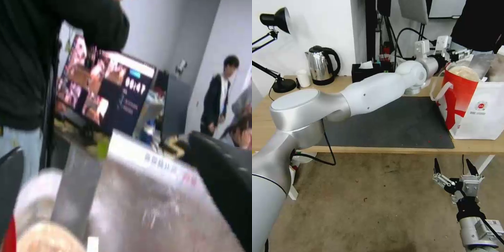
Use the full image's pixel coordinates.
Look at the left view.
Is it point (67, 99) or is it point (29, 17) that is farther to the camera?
point (67, 99)

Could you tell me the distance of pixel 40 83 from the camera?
0.759 meters

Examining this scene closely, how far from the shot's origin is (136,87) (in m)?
1.185

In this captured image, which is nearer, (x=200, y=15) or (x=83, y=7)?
(x=83, y=7)

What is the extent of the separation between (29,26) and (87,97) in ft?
2.089

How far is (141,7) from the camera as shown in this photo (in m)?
3.967

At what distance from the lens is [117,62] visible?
1.241 meters

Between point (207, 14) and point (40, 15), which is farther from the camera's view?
point (207, 14)

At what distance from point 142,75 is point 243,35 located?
4319 millimetres

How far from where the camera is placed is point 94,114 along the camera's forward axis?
49.57 inches

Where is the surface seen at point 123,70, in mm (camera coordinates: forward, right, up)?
(1222, -18, 220)

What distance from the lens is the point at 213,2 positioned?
5075 millimetres

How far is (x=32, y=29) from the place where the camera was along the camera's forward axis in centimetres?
67.4

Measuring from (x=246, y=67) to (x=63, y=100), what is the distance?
4366 mm

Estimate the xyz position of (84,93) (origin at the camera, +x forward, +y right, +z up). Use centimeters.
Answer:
(129.9, -24.1, 14.3)

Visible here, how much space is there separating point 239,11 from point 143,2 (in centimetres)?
204.5

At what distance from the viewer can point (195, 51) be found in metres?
5.180
